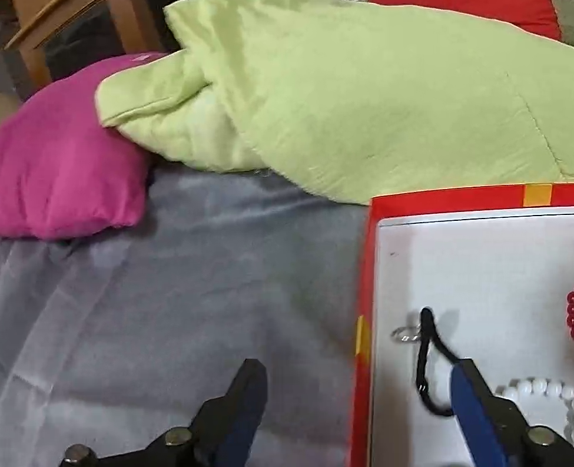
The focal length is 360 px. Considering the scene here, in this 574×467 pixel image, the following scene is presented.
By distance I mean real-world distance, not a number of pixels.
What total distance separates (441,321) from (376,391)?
63 millimetres

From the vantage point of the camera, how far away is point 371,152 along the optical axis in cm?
29.4

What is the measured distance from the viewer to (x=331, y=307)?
0.252 m

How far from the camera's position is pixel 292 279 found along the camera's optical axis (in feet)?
0.934

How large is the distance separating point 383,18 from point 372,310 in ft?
0.844

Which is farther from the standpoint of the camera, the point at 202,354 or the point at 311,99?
the point at 311,99

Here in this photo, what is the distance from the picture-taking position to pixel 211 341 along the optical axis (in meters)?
0.265

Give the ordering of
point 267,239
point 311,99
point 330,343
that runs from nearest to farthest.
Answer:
point 330,343 < point 311,99 < point 267,239

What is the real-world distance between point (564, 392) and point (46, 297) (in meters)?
0.552

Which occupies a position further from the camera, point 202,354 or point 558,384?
point 202,354

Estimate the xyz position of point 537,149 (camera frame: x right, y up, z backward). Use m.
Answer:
(0.207, 0.079, -0.248)

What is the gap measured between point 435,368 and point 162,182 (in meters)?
0.377

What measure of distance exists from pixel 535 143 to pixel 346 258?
0.192 meters

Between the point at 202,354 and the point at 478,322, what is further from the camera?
the point at 202,354

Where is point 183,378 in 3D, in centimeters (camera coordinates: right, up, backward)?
(-8.0, -10.3, -24.5)

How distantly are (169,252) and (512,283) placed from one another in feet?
1.102

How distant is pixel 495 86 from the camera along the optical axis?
9.54 inches

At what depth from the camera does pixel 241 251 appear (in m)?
0.343

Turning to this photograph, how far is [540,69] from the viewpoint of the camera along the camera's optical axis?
0.230 meters

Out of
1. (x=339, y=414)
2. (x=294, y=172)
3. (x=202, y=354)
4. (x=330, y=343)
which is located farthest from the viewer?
(x=294, y=172)

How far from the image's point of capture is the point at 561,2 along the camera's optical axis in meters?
0.518

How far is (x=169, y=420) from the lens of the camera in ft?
0.715

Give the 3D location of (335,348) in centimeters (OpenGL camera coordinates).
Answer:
(3.1, -7.4, -22.5)
